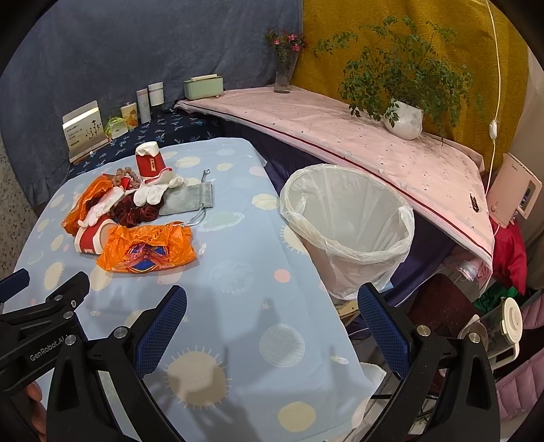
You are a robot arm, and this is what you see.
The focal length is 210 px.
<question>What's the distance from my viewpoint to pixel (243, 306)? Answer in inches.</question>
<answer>Approximately 8.9 inches.</answer>
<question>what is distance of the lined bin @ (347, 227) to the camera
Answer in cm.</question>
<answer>Around 51.1 centimeters.</answer>
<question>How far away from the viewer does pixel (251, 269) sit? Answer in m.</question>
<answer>0.260 meters from the camera.</answer>
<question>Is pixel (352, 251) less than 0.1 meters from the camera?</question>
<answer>no</answer>
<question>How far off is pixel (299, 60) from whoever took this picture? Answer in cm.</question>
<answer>98.6 centimeters or so.</answer>
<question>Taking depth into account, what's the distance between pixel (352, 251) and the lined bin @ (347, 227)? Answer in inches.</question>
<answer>10.5 inches or so.</answer>
